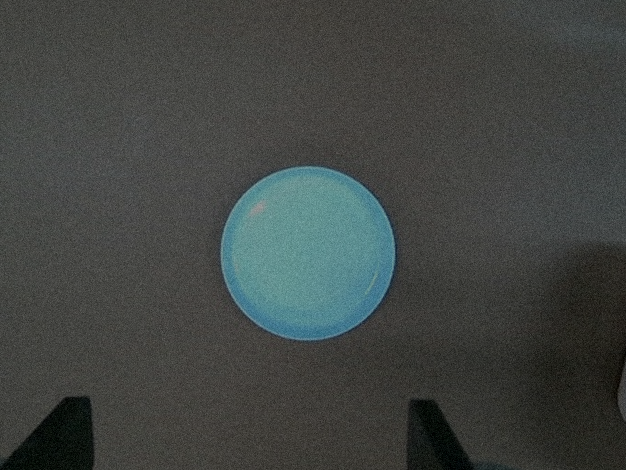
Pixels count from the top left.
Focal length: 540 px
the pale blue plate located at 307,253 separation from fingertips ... 42.3 cm
